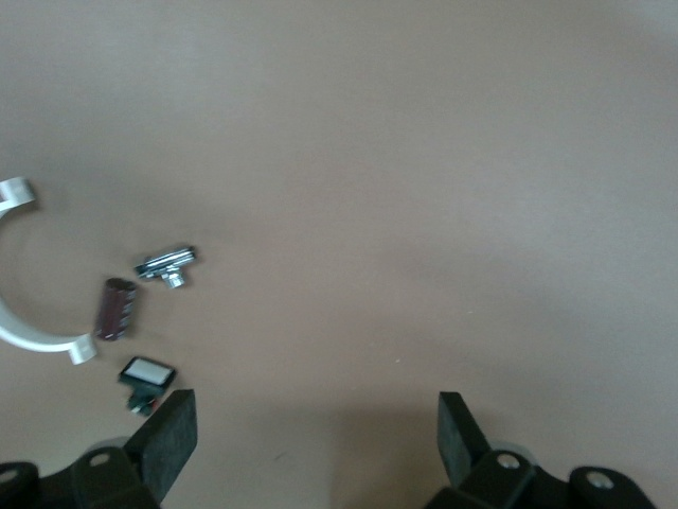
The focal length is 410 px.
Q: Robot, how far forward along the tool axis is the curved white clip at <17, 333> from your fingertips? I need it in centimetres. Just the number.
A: 26.6
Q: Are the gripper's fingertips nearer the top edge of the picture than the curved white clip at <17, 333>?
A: no
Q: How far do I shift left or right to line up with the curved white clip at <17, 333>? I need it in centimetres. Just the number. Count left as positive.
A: 33.6
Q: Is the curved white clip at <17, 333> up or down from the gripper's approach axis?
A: down
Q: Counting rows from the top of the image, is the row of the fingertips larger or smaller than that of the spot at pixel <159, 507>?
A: smaller
